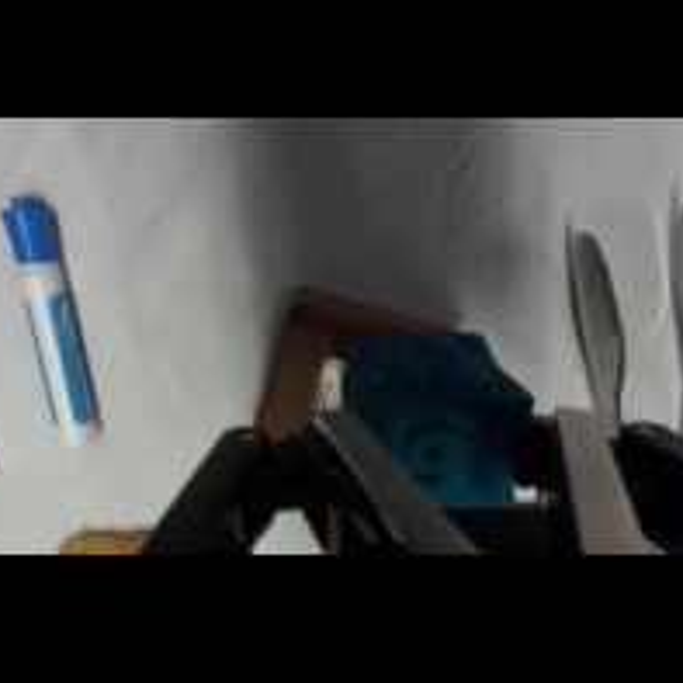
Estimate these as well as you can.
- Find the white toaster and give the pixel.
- This photo doesn't show any white toaster.
- Point to the teal-blue cube, then give the depth in cm.
- (x=442, y=407), 11.6 centimeters
- What's the depth to the blue marker, in cm?
- The distance between the lens and the blue marker is 19.6 centimeters.
- Camera-to-point (x=639, y=161) range, in cm?
- The estimated depth of point (x=639, y=161) from the camera is 19.8 centimeters.
